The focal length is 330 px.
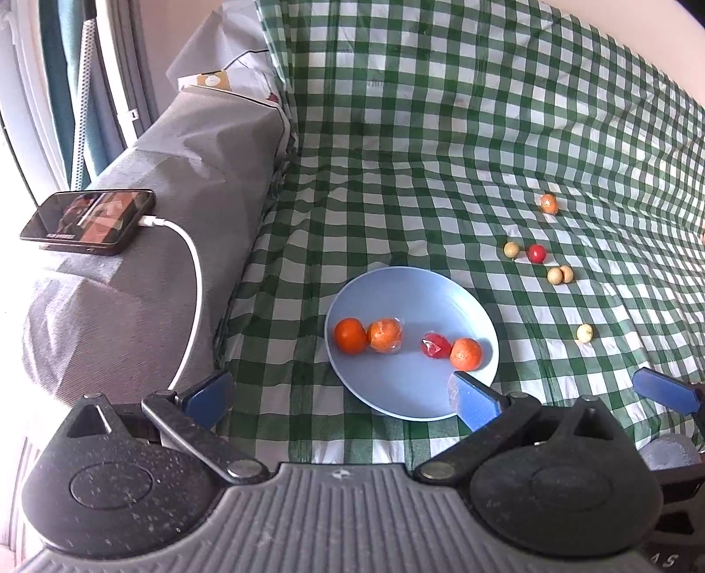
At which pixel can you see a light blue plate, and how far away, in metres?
(397,291), 0.400 metres

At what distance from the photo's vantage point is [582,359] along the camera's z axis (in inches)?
13.98

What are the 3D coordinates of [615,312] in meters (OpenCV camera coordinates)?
(0.454, 0.033, 0.407)

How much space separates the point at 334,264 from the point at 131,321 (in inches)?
10.88

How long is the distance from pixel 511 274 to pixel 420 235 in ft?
0.504

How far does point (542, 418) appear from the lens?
0.078 meters

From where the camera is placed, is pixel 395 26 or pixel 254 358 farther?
pixel 395 26

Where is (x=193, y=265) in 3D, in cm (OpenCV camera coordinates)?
(-13.2, -2.4, 26.6)

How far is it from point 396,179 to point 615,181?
0.609 meters

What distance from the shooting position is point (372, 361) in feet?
1.116

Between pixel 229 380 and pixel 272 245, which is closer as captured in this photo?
pixel 229 380

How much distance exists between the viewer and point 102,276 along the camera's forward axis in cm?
20.3

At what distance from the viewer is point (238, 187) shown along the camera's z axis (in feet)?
1.176

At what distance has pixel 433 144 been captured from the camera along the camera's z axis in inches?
23.99

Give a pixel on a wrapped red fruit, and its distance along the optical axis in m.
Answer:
(435,346), 0.333 m

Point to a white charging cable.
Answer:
[199,282]

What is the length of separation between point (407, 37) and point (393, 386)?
0.609m

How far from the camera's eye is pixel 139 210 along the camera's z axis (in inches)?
9.10

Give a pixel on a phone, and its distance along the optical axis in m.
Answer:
(88, 223), 0.216 m

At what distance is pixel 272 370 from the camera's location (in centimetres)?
32.9

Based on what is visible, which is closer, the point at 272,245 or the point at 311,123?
the point at 272,245
